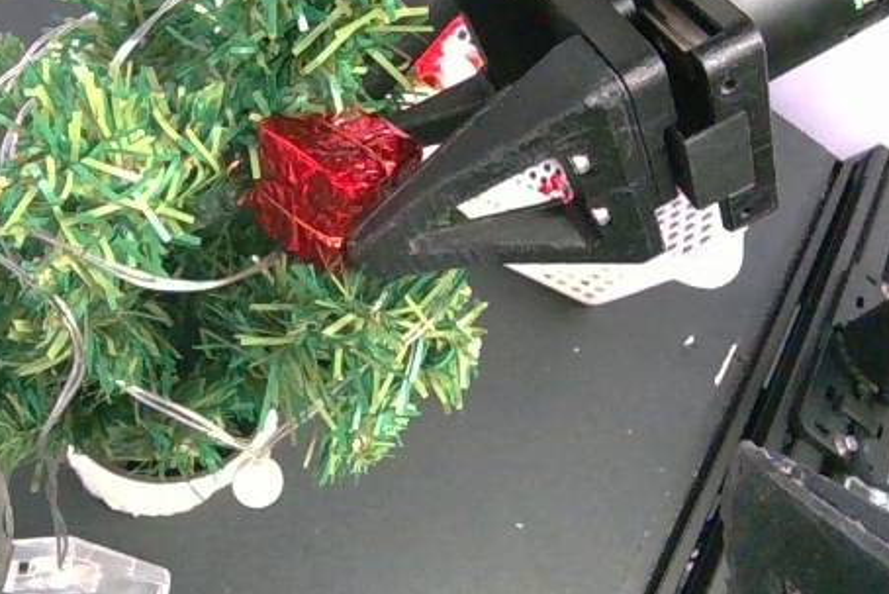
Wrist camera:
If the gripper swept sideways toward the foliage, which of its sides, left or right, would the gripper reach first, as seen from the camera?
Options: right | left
right
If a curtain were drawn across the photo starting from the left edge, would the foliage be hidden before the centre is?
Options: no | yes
yes
